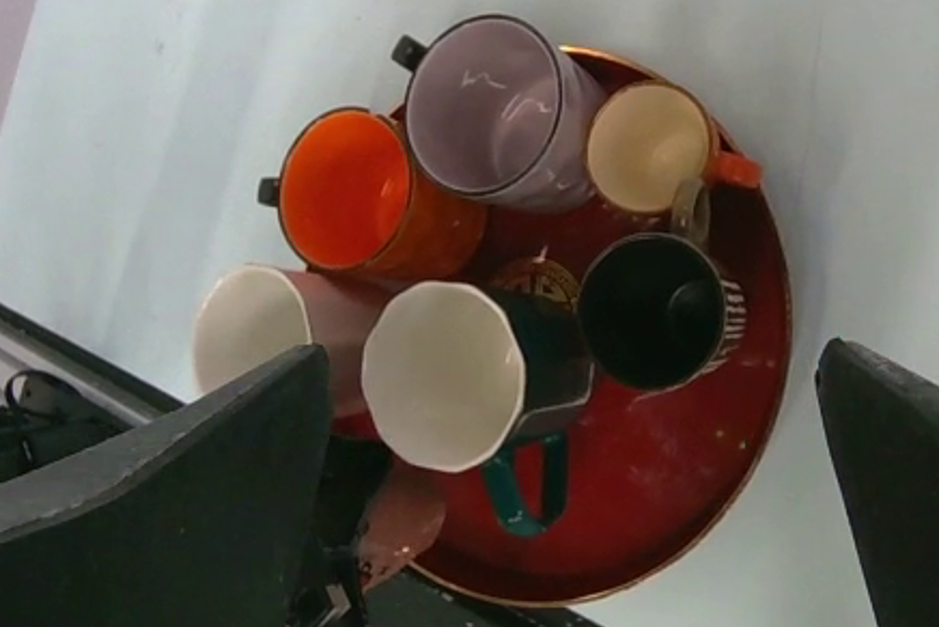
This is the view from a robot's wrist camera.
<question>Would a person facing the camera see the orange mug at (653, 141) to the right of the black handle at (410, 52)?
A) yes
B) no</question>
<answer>B)</answer>
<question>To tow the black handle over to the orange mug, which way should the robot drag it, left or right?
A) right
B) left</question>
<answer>A)</answer>
